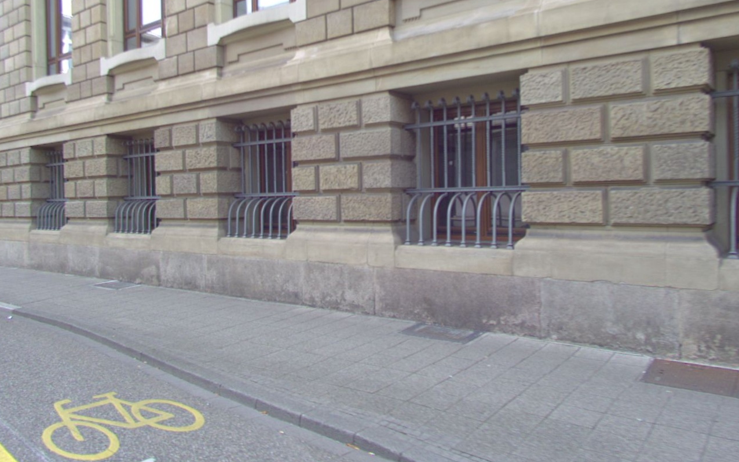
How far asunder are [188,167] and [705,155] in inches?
278

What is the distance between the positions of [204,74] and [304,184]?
2757 mm

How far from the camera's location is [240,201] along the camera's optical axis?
914 cm

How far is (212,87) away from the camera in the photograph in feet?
28.1

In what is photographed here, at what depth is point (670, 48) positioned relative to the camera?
16.7 feet

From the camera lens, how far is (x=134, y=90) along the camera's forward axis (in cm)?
1021

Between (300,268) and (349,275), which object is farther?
(300,268)

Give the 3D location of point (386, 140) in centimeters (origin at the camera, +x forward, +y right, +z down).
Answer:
(684, 20, -104)

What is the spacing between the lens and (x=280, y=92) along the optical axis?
25.8ft

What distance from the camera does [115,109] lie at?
1016cm

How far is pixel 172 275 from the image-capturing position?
30.9ft

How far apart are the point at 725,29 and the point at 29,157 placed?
516 inches

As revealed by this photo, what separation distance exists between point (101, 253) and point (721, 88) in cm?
989

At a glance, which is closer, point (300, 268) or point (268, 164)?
point (300, 268)

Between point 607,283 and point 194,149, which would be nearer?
point 607,283

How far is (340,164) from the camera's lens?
730 cm

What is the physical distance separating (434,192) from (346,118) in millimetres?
1445

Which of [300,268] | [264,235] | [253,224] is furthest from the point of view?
[253,224]

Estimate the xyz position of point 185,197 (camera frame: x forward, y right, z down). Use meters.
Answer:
(9.30, -3.01, -0.54)

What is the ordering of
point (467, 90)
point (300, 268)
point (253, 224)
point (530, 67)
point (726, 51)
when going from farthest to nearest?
1. point (253, 224)
2. point (300, 268)
3. point (467, 90)
4. point (530, 67)
5. point (726, 51)

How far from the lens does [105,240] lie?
10566 millimetres

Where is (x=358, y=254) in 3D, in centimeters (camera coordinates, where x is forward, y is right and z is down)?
(704, -15, 28)

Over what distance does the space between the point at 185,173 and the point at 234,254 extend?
5.96ft
